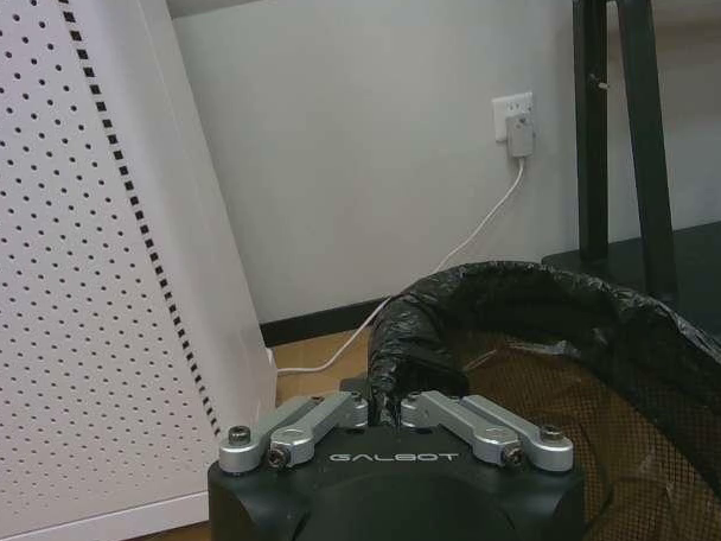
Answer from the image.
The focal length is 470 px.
The bin at (543, 314) sits 28.4 centimetres from the camera.
The distance from the camera to the spot at pixel (516, 202) is 102.6 centimetres.
The spot at pixel (6, 425) lies at roughly 47.5 centimetres from the camera.
The spot at pixel (467, 107) lies at a distance from the spot at pixel (88, 216) of about 76.0 centimetres.
The z-distance from the camera to the spot at pixel (534, 34) is 92.0 centimetres.
Measured from the camera, the spot at pixel (610, 248) is 101.1 centimetres away.
The range from the camera to the spot at pixel (109, 196) is 42.0 centimetres.
The spot at pixel (88, 216) appears at a camera distance of 42.2 centimetres.
